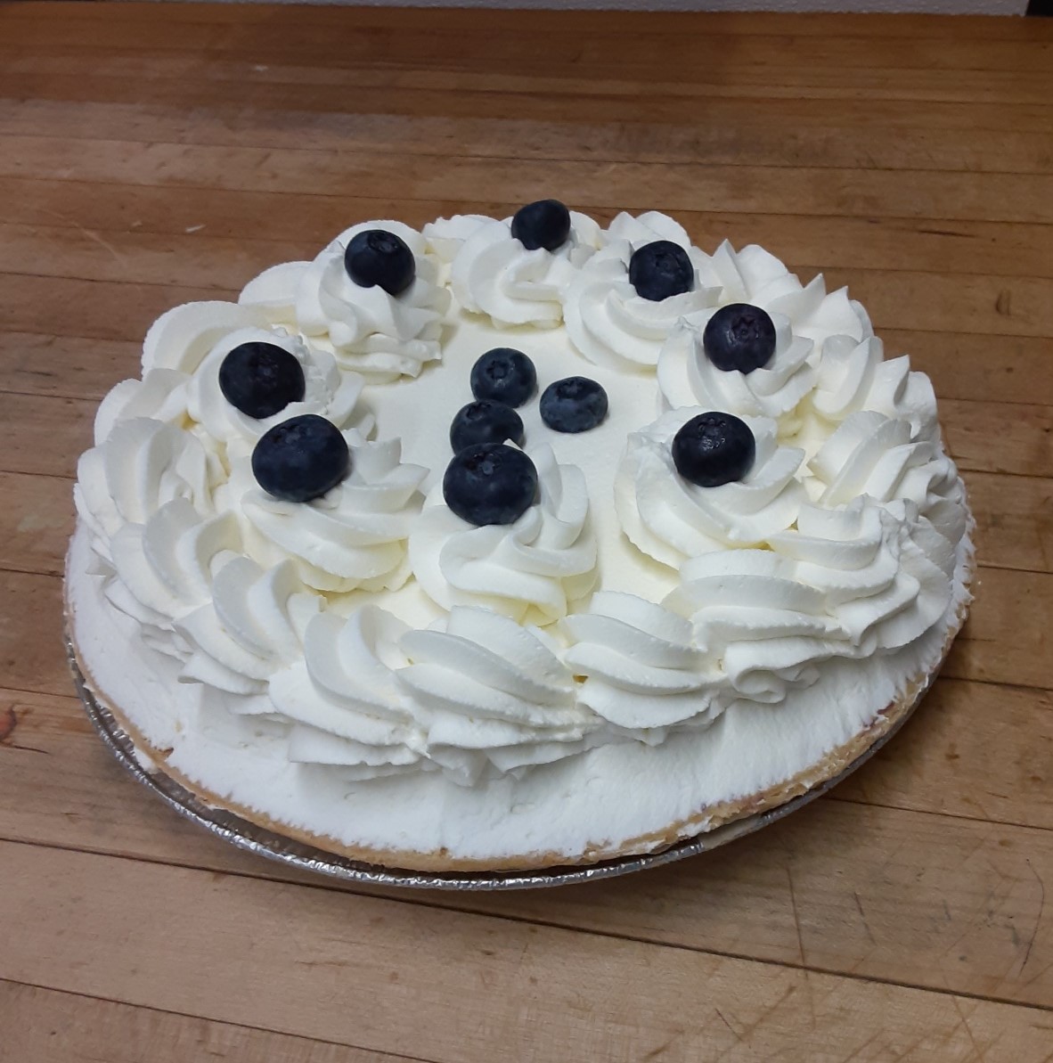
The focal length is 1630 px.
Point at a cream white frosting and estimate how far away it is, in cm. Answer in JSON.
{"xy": [414, 565], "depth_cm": 39.4}
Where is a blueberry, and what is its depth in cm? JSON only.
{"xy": [301, 458], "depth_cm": 38.9}
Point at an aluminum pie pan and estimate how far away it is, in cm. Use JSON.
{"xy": [404, 875], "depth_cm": 38.3}
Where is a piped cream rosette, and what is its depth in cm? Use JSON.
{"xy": [357, 308], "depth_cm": 45.1}
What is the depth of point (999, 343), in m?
0.562
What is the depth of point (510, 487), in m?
0.382
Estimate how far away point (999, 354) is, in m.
0.557
